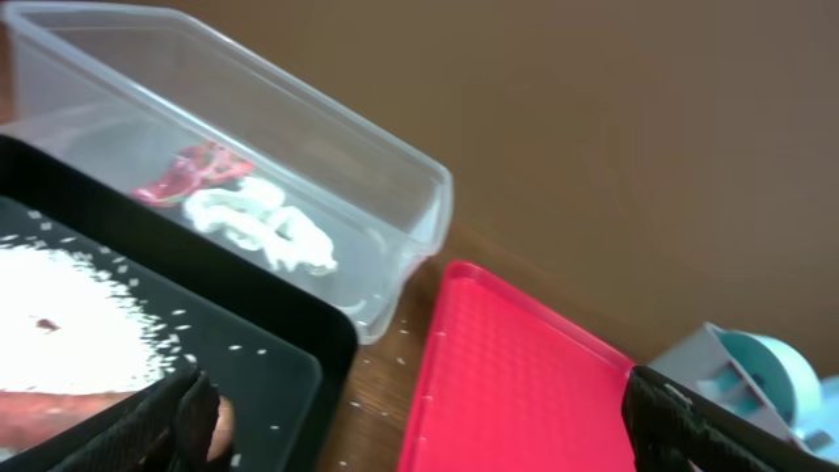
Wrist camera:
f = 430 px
| the red serving tray at <519, 393> from fingertips, gripper axes (centimetres) | right: 9.1, down: 22.9, forward: 21.6 |
| the black tray at <281, 384> offset left or right (centimetres) | left: 8.9 |
| TCP to the black tray at <281, 384> along tool axis (centimetres) | 13.3 |
